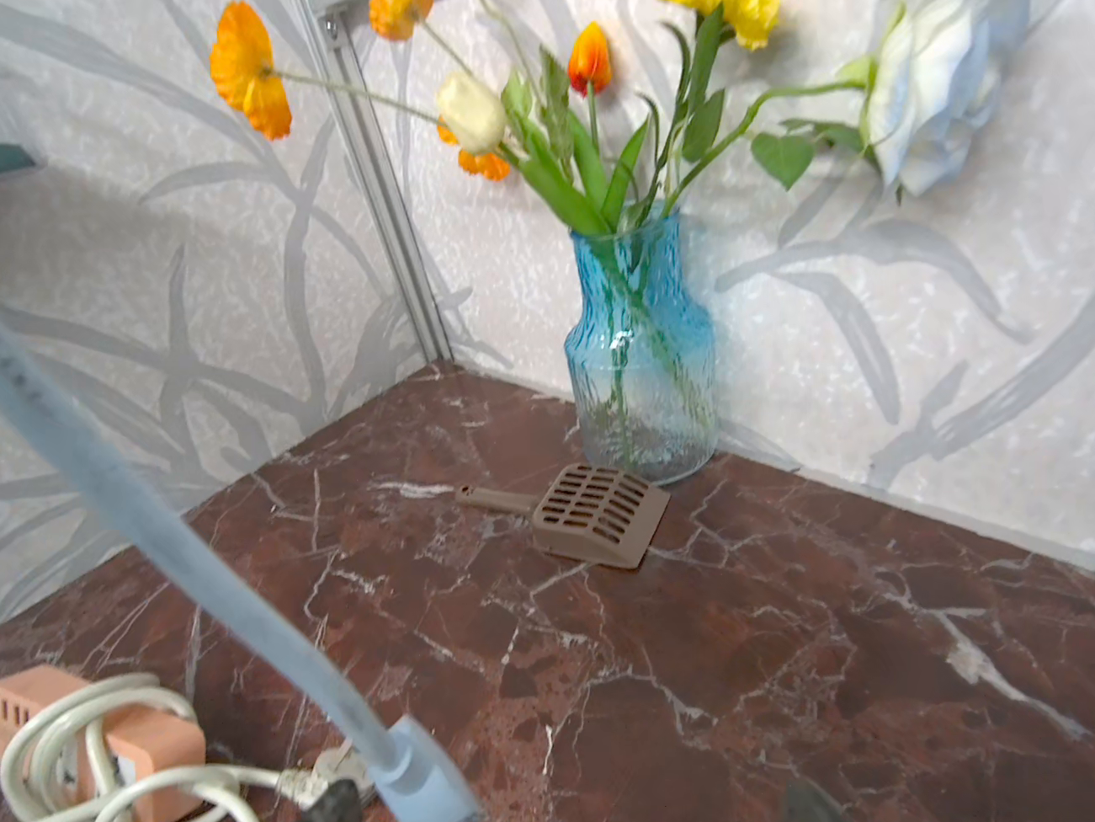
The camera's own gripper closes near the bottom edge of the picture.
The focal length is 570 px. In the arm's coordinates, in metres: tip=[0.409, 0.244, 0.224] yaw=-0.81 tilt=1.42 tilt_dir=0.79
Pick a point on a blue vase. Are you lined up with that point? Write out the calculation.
Blue vase: at (643, 333)
Spot straight below the gripper: below the picture
Gap right in the picture ≈ 0.040 m
Gap up in the picture ≈ 0.372 m
Picture right, in the arm's axes = (cos(yaw), sin(yaw)) = (cos(-0.81), sin(-0.81)) = (0.689, -0.724)
Picture up, in the arm's axes = (-sin(yaw), cos(yaw)) = (0.724, 0.689)
Move = gap right * picture right + gap up * picture up = 0.040 * (0.689, -0.724) + 0.372 * (0.724, 0.689) = (0.297, 0.227) m
Goal = tip + move = (0.409, 0.244) + (0.297, 0.227) = (0.706, 0.471) m
Distance to move = sqrt(0.297^2 + 0.227^2) = 0.374 m
Lined up (within 0.02 m)? 0.374 >= 0.02, so no
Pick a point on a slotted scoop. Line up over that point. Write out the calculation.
Slotted scoop: at (597, 512)
Spot straight below the gripper: below the picture
Gap right in the picture ≈ -0.015 m
Gap up in the picture ≈ 0.303 m
Picture right, in the arm's axes = (cos(yaw), sin(yaw)) = (cos(-0.81), sin(-0.81)) = (0.689, -0.724)
Picture up, in the arm's axes = (-sin(yaw), cos(yaw)) = (0.724, 0.689)
Move = gap right * picture right + gap up * picture up = -0.015 * (0.689, -0.724) + 0.303 * (0.724, 0.689) = (0.209, 0.220) m
Goal = tip + move = (0.409, 0.244) + (0.209, 0.220) = (0.618, 0.464) m
Distance to move = sqrt(0.209^2 + 0.220^2) = 0.303 m
Already lined up (within 0.02 m)? 0.303 >= 0.02, so no
